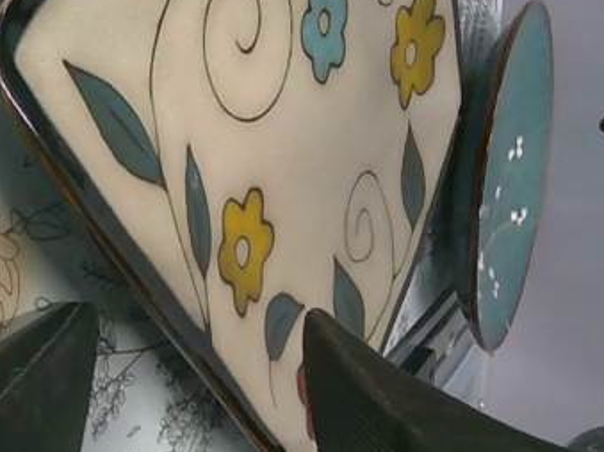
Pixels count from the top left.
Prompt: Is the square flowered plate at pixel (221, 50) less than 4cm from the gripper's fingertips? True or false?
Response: false

